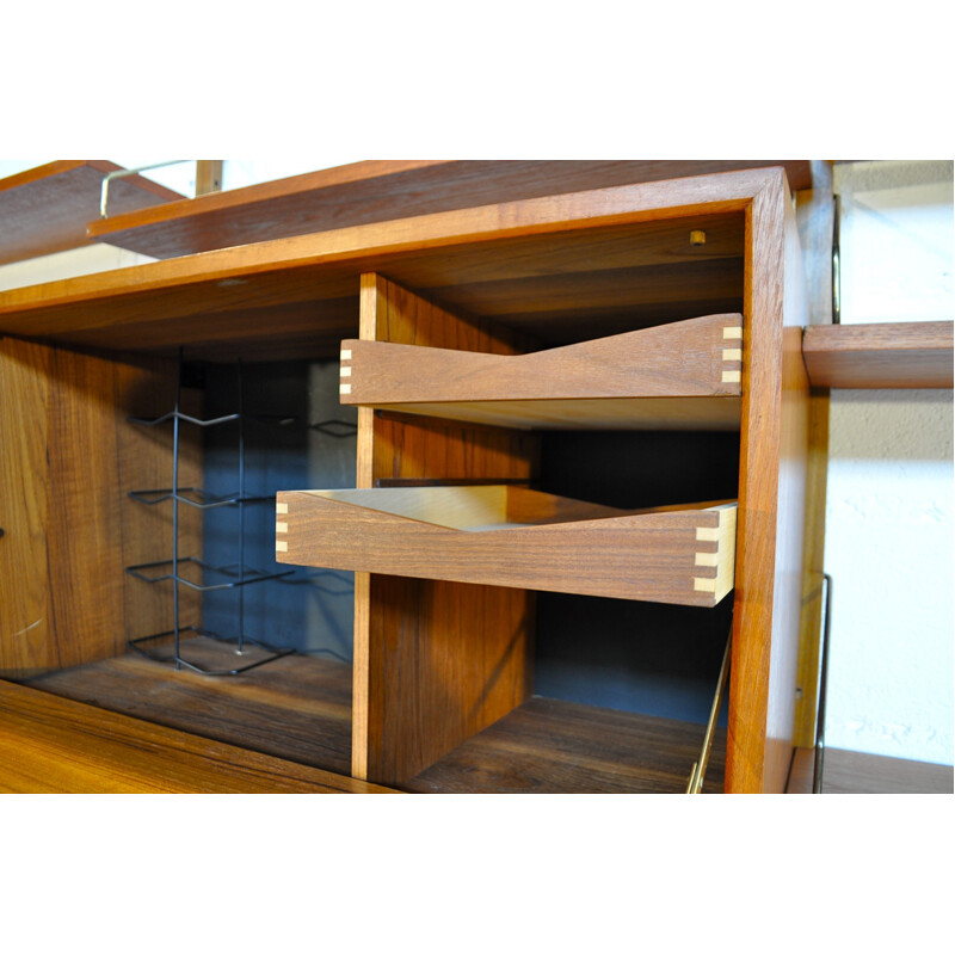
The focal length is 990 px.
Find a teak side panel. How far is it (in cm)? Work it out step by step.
Location: (769, 501)
Edge pixels: (759, 788), (778, 182)
Size in pixels = sqrt((778 - 759)^2 + (788 - 182)^2) = 606 px
True size: about 39.2 cm
Depth = focal length * true size / size in pixels = 990 * 39.2 / 606 = 64.0 cm
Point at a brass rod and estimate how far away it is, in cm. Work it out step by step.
Location: (710, 724)
Edge pixels: (694, 793), (732, 626)
Size in pixels = sqrt((732 - 694)^2 + (793 - 626)^2) = 171 px
True size: about 11.1 cm
Depth = focal length * true size / size in pixels = 990 * 11.1 / 171 = 64.3 cm
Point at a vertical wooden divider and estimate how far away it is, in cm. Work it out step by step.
Location: (432, 621)
Edge pixels: (425, 768), (432, 306)
Size in pixels = sqrt((432 - 425)^2 + (768 - 306)^2) = 462 px
True size: about 41.3 cm
Depth = focal length * true size / size in pixels = 990 * 41.3 / 462 = 88.5 cm
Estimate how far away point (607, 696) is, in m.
1.094
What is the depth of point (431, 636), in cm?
89.4
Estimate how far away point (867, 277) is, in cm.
97.9
